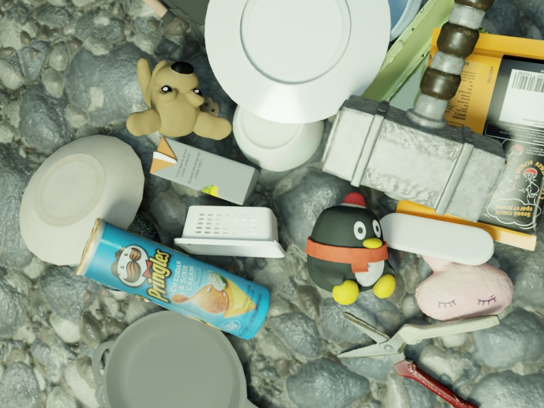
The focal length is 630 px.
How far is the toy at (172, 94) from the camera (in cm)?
77.7
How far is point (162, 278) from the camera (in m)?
0.72
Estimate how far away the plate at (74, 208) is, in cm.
82.0
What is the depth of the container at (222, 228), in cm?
78.6
